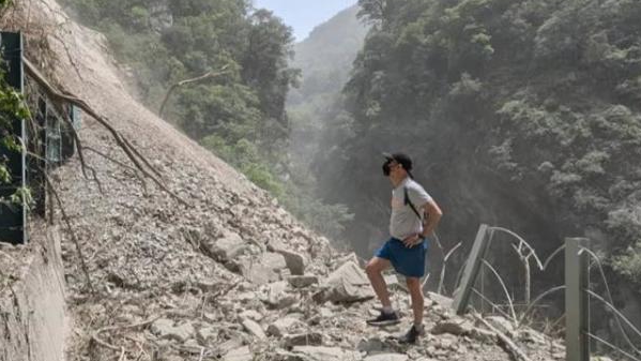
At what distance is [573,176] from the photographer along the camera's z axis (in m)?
27.7

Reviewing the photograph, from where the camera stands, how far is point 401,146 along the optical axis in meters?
36.3

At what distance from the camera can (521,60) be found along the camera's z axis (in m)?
33.9

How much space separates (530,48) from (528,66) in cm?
109

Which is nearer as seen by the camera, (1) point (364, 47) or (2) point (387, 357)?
(2) point (387, 357)

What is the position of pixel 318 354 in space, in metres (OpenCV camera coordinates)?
(-0.03, 1.15, 3.57)

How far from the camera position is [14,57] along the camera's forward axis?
3.37 meters

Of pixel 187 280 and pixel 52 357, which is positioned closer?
pixel 52 357

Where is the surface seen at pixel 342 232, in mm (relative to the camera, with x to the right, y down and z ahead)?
(1312, 3367, 34701)

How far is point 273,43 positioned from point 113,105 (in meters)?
28.6

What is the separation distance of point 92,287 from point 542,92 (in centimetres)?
3144

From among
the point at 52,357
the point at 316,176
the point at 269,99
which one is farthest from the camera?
the point at 316,176

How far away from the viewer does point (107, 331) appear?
3776mm

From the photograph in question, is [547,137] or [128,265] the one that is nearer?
[128,265]

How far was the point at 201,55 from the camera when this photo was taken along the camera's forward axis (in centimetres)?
3027

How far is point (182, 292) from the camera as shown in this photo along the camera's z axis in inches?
187

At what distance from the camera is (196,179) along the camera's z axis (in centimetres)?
694

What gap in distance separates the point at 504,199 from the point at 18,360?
105 ft

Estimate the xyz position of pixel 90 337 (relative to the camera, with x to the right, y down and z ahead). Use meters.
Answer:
(-1.62, 1.11, 3.59)

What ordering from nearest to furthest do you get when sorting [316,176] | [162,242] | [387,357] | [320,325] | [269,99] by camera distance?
[387,357], [320,325], [162,242], [269,99], [316,176]

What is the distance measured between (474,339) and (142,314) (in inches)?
105

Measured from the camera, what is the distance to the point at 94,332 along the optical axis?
370 cm

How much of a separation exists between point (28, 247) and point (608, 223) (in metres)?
27.2
